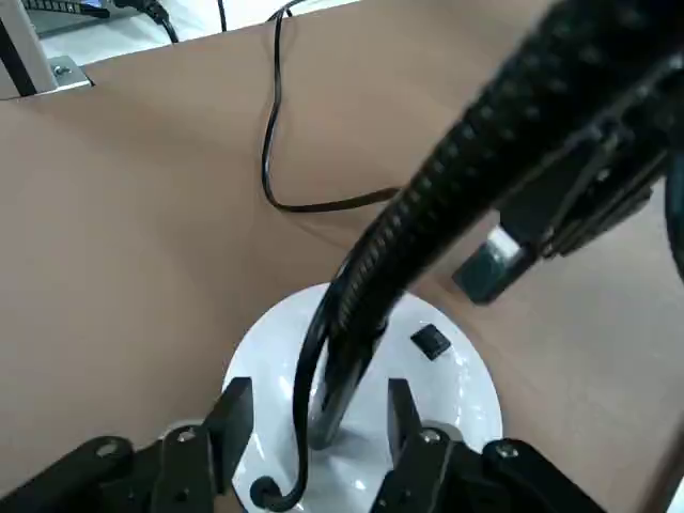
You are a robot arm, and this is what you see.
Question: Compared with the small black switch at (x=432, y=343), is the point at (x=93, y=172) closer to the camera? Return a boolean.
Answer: False

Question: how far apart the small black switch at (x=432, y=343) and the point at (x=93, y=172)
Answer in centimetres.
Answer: 24.1 centimetres.

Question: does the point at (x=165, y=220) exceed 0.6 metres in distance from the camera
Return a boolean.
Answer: False

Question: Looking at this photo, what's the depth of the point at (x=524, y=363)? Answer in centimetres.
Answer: 24.1 centimetres.

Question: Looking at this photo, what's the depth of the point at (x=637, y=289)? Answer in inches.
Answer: 11.4 inches.

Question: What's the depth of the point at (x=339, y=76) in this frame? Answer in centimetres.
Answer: 38.6 centimetres.

